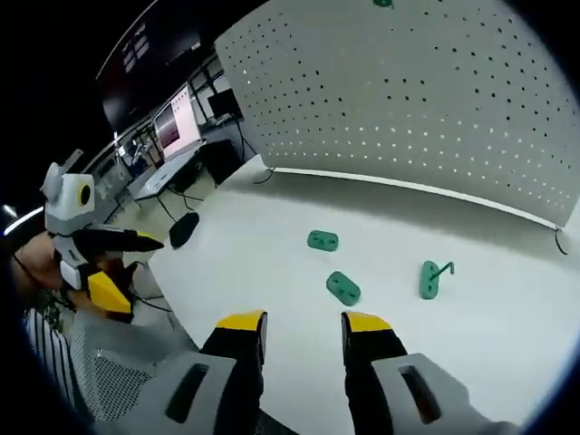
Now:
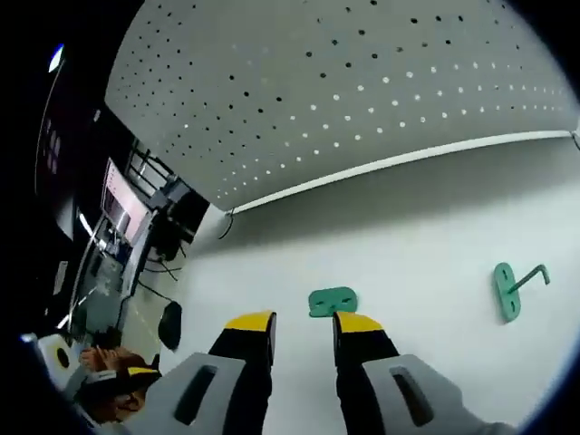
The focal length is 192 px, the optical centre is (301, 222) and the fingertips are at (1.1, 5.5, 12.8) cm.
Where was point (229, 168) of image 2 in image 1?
[289, 139]
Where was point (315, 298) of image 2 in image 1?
[313, 235]
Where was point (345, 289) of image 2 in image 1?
[333, 234]
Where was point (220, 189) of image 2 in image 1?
[273, 149]
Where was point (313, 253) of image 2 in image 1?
[322, 212]
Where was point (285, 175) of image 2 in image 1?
[325, 161]
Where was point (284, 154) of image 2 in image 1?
[330, 147]
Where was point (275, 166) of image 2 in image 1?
[322, 152]
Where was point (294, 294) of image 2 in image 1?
[299, 231]
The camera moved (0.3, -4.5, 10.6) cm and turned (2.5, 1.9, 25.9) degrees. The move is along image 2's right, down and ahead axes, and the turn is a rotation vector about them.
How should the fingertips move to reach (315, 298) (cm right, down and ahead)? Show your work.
In image 1: (313, 235)
Lens distortion: too large to triangulate
Estimated depth ≈ 15.8 cm
Right of the camera ≈ 1.2 cm
Down from the camera ≈ 6.6 cm
Offset = (right, down, depth) - fingertips = (1.2, 6.6, 15.8) - (1.1, 5.5, 12.8) = (0.1, 1.1, 3.0) cm
Between the fingers? no
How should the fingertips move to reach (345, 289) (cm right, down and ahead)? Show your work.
In image 1: (333, 234)
Lens distortion: too large to triangulate
Estimated depth ≈ 14.8 cm
Right of the camera ≈ 3.6 cm
Down from the camera ≈ 5.4 cm
Offset = (right, down, depth) - fingertips = (3.6, 5.4, 14.8) - (1.1, 5.5, 12.8) = (2.5, -0.1, 2.0) cm
Between the fingers? no
